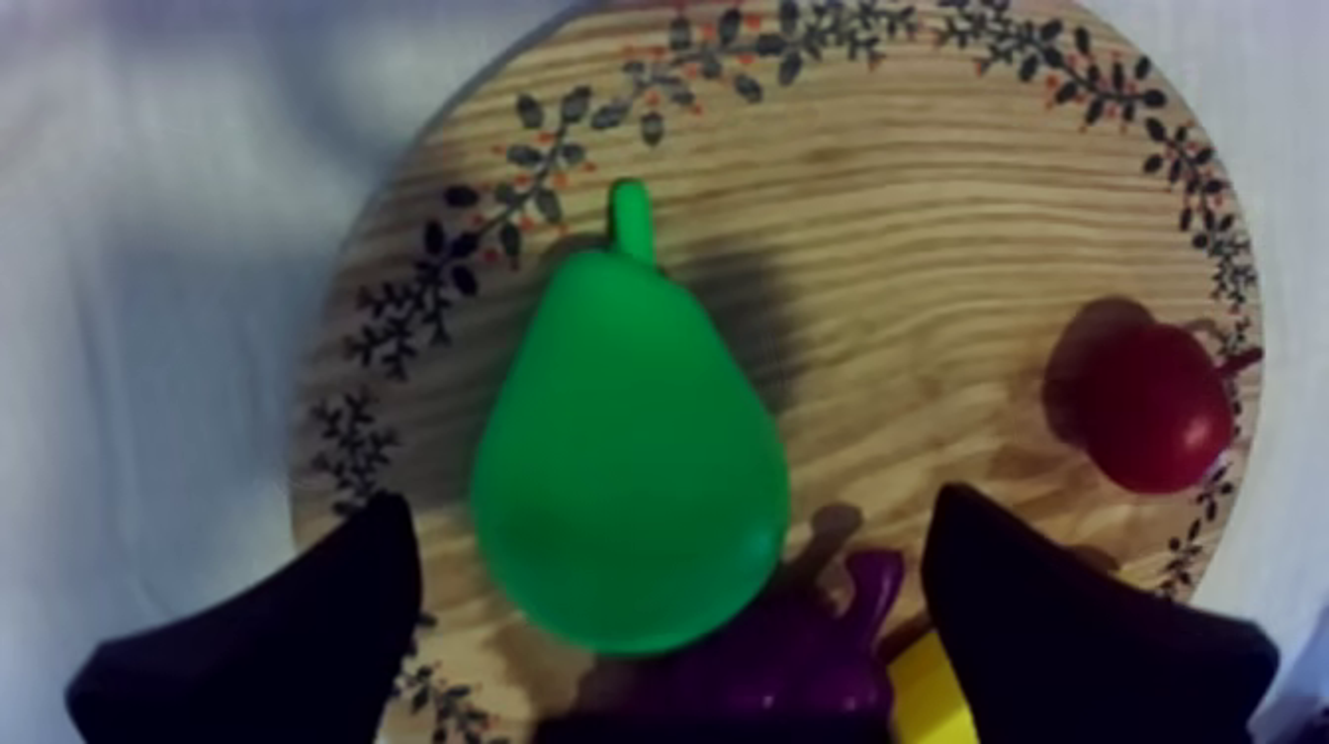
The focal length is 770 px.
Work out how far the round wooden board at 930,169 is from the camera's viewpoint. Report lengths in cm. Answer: 18.6 cm.
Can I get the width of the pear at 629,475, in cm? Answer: 6.4 cm.
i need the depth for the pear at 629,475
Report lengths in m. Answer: 0.148 m.
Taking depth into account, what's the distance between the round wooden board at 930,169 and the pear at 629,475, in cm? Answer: 11.2 cm.
